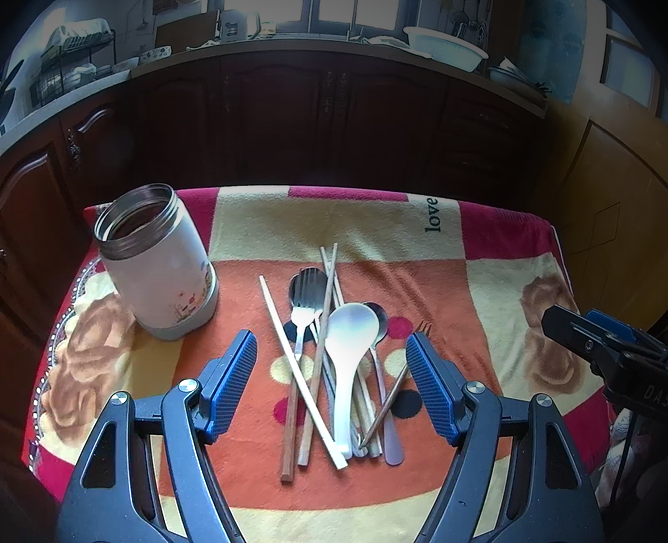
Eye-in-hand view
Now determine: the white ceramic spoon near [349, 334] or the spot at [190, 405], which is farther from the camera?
Probably the white ceramic spoon near [349, 334].
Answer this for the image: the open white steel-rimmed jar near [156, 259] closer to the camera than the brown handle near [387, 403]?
yes
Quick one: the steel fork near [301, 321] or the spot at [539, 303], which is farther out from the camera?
The spot at [539, 303] is deeper.
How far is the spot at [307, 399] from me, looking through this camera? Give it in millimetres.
Roughly 196 millimetres.
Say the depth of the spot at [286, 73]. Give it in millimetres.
Its depth is about 671 millimetres.
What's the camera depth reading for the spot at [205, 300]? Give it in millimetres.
233 millimetres or so.
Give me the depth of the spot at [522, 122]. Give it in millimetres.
The spot at [522, 122] sits about 733 millimetres away.
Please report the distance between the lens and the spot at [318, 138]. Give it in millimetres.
About 876 millimetres from the camera.
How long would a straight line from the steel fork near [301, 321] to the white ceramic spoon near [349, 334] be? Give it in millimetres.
Roughly 51 millimetres.
